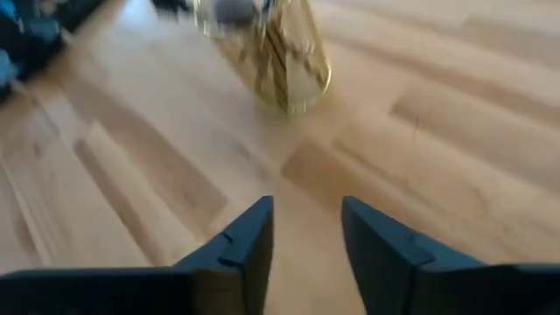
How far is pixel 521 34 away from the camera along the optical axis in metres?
0.219

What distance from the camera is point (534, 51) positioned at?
211mm

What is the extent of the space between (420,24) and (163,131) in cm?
27.5

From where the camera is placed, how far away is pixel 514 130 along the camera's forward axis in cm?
19.4

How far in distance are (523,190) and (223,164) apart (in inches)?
8.87

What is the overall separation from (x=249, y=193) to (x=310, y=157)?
0.196 ft

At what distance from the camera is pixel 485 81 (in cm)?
21.4

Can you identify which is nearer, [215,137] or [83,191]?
[215,137]

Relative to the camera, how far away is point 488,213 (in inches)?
7.08

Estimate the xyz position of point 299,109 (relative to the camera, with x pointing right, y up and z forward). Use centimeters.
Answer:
(1.3, 4.3, 25.7)

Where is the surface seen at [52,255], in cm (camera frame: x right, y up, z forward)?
(-23.8, -10.1, 28.6)

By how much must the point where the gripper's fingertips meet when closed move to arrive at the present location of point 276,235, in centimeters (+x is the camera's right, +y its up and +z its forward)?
(-1.8, -4.2, 11.0)

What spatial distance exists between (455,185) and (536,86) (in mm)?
95

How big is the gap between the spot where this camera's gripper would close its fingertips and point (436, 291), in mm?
60

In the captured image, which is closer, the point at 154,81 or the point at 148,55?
the point at 154,81

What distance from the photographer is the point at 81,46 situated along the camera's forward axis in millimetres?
441

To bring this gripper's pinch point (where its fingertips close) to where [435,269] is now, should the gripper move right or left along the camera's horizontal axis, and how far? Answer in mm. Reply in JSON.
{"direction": "right", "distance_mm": 20}

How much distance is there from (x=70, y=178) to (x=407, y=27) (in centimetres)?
39.3

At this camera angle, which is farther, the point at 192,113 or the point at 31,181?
the point at 31,181

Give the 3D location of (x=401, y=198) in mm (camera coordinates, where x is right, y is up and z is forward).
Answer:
(82, -29, 201)

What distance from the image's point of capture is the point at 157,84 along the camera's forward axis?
0.341 m

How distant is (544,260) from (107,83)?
0.472 m

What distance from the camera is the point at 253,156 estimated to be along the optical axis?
0.256m

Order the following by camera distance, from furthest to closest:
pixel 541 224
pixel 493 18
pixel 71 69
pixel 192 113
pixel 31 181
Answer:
pixel 71 69, pixel 31 181, pixel 192 113, pixel 493 18, pixel 541 224

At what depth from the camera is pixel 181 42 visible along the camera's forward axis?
0.360 m

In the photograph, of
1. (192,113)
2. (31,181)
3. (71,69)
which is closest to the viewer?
(192,113)

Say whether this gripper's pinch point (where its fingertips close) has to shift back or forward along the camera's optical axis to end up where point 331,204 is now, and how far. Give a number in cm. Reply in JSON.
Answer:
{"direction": "forward", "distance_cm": 10.6}
